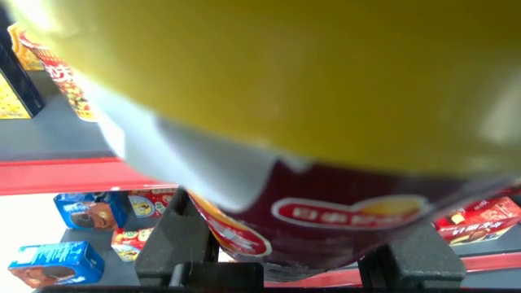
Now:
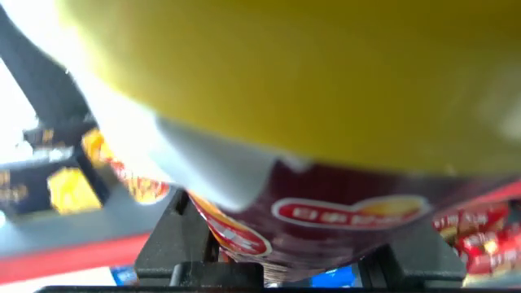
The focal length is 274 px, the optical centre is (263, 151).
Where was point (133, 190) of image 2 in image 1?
[77, 98]
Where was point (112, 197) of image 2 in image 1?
[50, 107]
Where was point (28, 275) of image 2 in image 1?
out of view
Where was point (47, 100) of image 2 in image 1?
out of view
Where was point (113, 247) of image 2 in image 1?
[43, 168]
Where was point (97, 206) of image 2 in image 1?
[26, 115]
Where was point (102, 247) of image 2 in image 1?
[26, 165]
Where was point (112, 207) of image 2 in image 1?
[48, 119]
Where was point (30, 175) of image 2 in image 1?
out of view
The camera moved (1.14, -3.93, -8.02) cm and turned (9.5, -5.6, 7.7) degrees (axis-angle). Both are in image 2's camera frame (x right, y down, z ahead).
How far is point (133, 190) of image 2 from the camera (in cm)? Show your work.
In image 1: (77, 98)
Lens distortion: small
With the camera's turn undone = (77, 98) rotated by (-9.5, 5.6, -7.7) degrees = (113, 167)
Shift in y = 167 − 190 = -23 px
Pixels from centre = 167 − 151 = 16 px
Depth = (focal length × move down − pixels from centre × move ahead) / shift = (274 × (-3.93) − 16 × (-8.02)) / (-23) = (-1076.82 − (-128.32)) / (-23) = -948.5 / (-23) = 41.2 cm
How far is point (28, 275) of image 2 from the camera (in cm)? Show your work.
In image 1: out of view, so can't triangulate
Depth by eye ≈ 37.3 cm
